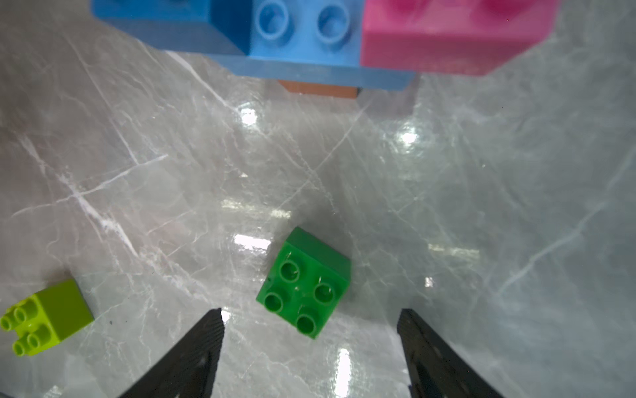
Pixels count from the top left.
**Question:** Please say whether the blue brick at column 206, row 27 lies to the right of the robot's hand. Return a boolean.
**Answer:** false

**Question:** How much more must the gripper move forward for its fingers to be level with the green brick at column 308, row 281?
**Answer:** 0.007 meters.

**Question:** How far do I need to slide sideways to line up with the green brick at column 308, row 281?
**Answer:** Approximately 0.002 meters left.

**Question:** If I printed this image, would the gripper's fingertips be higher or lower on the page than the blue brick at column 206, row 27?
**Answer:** In the image, the gripper's fingertips appear lower than the blue brick at column 206, row 27.

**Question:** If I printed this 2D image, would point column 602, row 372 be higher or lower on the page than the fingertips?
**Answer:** Point column 602, row 372 is lower in the 2D image.

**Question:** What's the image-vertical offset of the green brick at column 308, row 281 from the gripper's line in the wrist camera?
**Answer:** A correction of 0.015 meters up.

